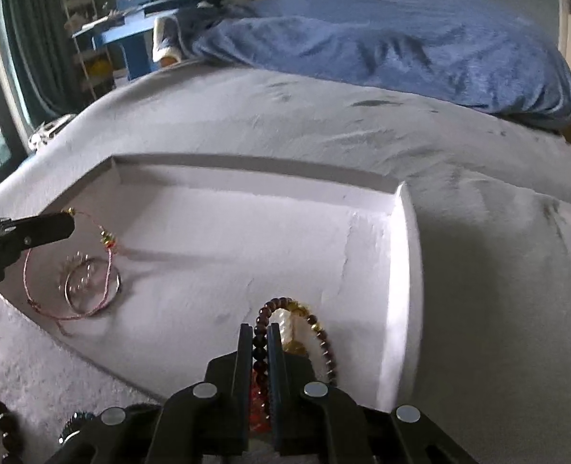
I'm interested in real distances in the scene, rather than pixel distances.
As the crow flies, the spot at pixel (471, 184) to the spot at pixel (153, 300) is 34.6 cm.
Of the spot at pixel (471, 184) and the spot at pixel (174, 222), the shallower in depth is the spot at pixel (174, 222).
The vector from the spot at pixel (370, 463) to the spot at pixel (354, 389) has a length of 9.1 cm.
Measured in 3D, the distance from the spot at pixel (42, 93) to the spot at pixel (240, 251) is 201.5 cm.
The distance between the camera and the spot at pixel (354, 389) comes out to 12.9 cm.
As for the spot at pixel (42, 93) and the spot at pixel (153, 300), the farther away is the spot at pixel (42, 93).
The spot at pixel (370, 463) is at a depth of 4.5 cm.
